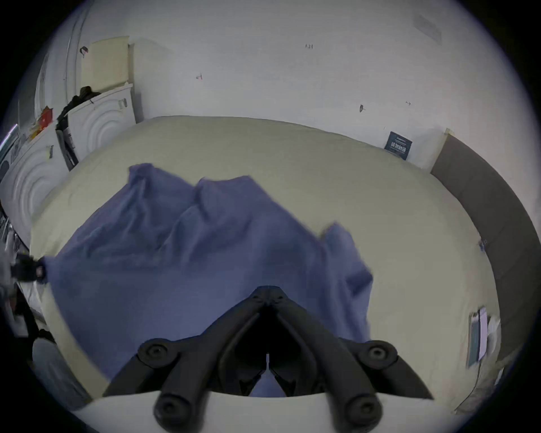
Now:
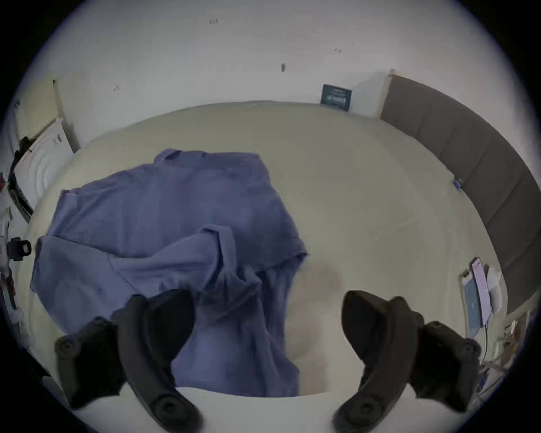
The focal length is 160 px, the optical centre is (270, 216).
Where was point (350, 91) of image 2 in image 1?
[410, 142]
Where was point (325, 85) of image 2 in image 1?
[391, 133]
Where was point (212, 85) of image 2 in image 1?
[296, 106]
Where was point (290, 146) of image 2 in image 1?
[377, 192]
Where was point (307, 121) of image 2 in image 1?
[381, 168]
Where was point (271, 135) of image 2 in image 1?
[361, 177]
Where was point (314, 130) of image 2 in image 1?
[389, 180]
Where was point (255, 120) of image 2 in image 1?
[343, 156]
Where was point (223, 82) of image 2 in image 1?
[306, 106]
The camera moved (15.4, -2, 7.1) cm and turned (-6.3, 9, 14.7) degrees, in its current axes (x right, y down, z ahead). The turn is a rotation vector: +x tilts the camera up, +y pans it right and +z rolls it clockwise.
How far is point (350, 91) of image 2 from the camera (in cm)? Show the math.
In image 1: (410, 142)
Lens distortion: too large to triangulate
Depth: about 64.1 cm
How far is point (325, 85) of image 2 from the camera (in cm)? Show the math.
In image 1: (391, 133)
Lens distortion: too large to triangulate
Depth: about 62.9 cm
